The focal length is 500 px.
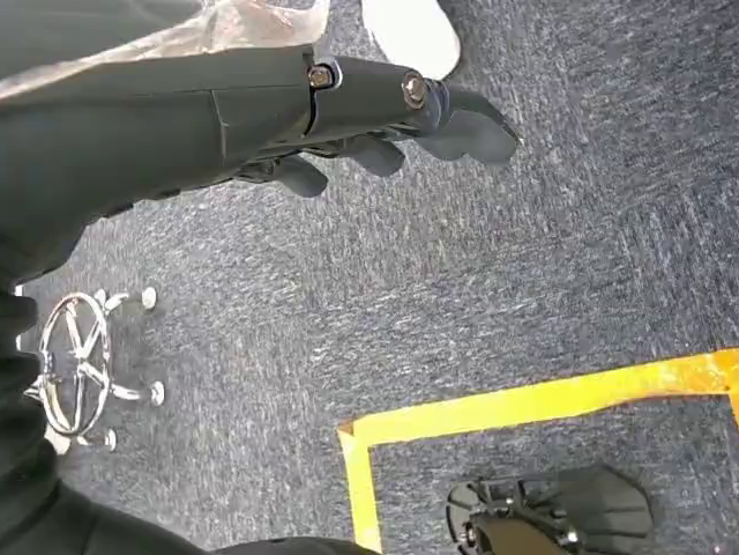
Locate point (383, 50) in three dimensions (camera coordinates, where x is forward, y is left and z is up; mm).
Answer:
(774, -23, 355)

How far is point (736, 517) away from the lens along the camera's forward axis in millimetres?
463

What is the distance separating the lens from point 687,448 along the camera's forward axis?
492 mm

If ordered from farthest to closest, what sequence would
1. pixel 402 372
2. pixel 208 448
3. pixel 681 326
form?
pixel 208 448 → pixel 402 372 → pixel 681 326

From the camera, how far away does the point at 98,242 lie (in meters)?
1.235

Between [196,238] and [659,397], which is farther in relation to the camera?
[196,238]

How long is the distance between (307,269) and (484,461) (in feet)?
1.324

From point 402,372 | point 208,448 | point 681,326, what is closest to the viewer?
point 681,326

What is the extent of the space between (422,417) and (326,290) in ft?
0.827

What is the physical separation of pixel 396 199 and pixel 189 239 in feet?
1.625

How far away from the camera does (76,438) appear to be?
1134 mm

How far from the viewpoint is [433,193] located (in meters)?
0.705

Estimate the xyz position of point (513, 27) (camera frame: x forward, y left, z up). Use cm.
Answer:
(67.2, -19.7, 34.3)

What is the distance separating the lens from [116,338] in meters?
1.126

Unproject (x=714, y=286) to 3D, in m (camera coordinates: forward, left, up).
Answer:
(0.498, -0.353, -0.009)

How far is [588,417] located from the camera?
550 millimetres

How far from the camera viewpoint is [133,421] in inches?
41.35

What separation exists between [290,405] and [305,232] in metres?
0.285

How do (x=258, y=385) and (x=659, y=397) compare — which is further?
(x=258, y=385)

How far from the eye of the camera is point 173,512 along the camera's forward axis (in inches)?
37.10

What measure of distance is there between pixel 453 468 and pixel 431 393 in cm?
9.9

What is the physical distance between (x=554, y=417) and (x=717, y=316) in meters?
0.201
